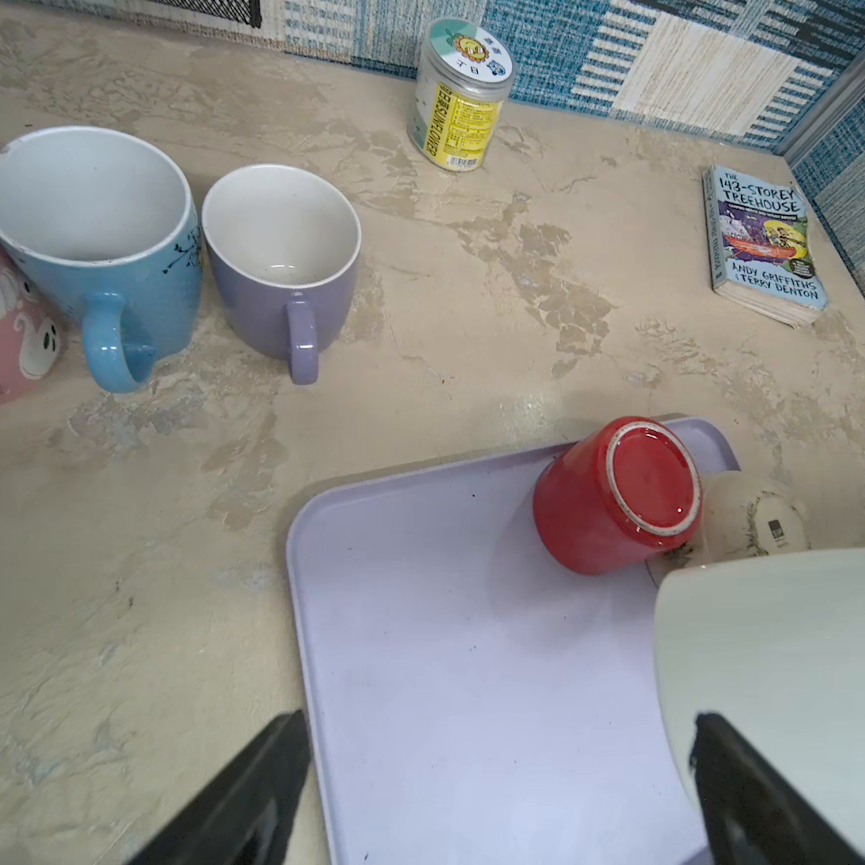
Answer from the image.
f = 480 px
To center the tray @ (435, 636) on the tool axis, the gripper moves 3.8cm left and 16.3cm down.
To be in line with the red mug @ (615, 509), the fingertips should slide 7.1cm right.
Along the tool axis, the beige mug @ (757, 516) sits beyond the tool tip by 19.3cm.
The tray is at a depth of 30.3cm.
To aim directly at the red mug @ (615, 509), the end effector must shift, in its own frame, down.
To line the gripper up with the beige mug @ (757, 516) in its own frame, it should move 17.2cm right and 10.9cm down.
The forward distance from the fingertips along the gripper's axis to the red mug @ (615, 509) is 17.1cm.
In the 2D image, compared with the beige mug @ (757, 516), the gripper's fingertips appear lower.
